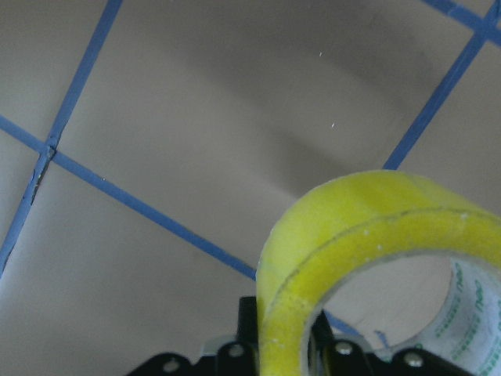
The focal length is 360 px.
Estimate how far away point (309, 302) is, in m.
0.129
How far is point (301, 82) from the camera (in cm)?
26.9
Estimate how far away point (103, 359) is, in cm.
33.5
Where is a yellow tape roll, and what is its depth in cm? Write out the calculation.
Pixel: (357, 219)
Edges: (258, 310), (463, 198)
Size in pixels = √((463 − 258)² + (310 − 198)²) = 234 px
Physical size ≈ 8.6 cm
Depth = focal length × physical size ÷ size in pixels = 360 × 8.6 ÷ 234 = 13.2 cm
